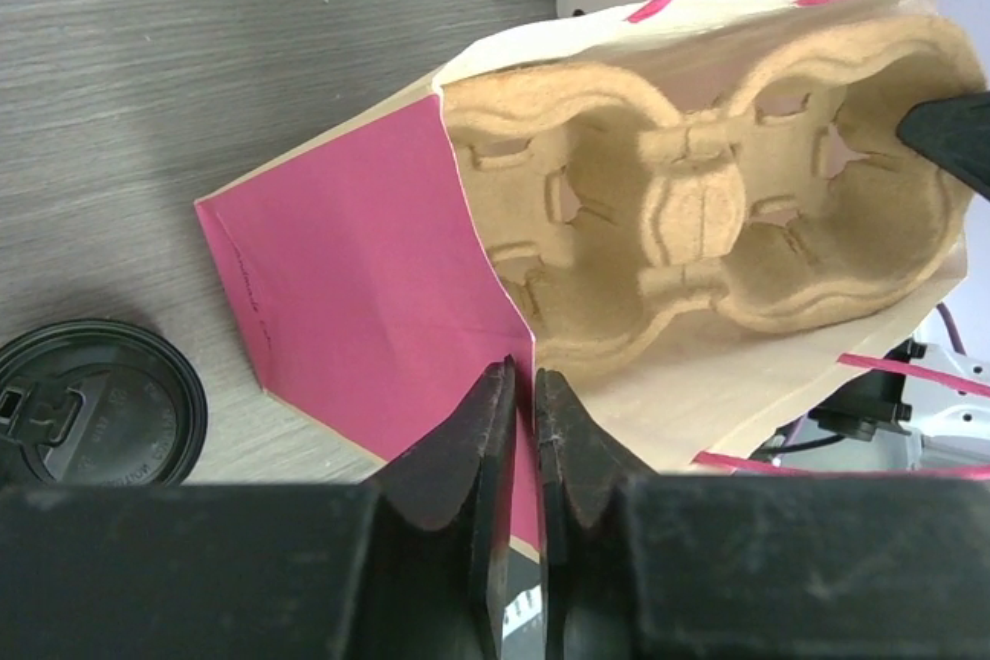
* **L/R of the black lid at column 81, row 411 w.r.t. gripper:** left
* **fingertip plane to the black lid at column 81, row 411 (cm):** 6.3
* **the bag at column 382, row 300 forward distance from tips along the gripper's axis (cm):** 3.7
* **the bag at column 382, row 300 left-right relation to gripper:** left
